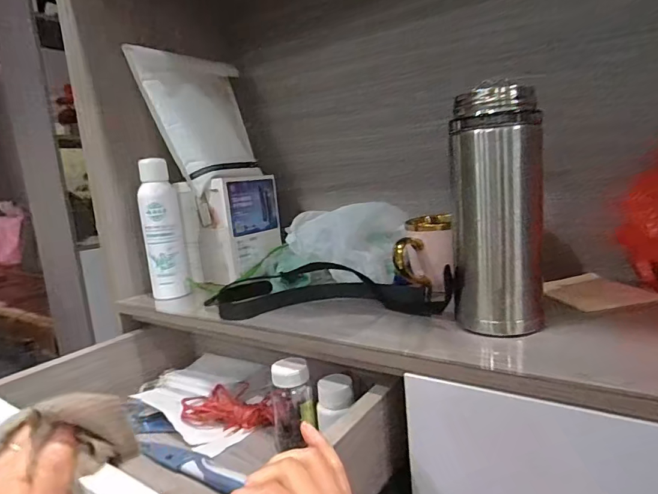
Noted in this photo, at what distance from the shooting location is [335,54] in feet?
2.392

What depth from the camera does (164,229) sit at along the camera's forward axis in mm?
610

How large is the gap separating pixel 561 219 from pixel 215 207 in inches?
20.03

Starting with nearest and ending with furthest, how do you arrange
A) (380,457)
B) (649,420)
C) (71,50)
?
(649,420), (380,457), (71,50)

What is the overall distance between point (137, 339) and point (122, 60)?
0.407 meters

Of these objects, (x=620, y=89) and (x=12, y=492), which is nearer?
(x=12, y=492)

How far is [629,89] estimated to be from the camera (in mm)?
458

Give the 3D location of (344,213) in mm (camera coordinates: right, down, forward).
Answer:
(22, -44, 565)

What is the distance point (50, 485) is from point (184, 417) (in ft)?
0.876

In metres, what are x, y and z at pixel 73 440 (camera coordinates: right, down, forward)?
(-0.168, 0.128, 0.289)

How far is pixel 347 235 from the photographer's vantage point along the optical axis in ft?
1.815

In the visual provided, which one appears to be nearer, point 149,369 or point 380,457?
point 380,457

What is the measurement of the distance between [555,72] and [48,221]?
73.94 inches

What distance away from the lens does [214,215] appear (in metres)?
0.656

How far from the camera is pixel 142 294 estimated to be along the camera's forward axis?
67.3cm

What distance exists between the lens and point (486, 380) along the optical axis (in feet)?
1.052

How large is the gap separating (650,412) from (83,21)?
75.7cm

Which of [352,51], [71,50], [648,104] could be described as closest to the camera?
[648,104]

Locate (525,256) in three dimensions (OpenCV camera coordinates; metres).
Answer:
(0.177, 0.008, 0.371)

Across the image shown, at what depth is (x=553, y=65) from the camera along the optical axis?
0.556m

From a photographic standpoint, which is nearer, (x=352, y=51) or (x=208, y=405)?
(x=208, y=405)

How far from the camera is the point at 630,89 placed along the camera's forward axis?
1.500 ft

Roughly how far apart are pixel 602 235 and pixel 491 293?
0.238 meters
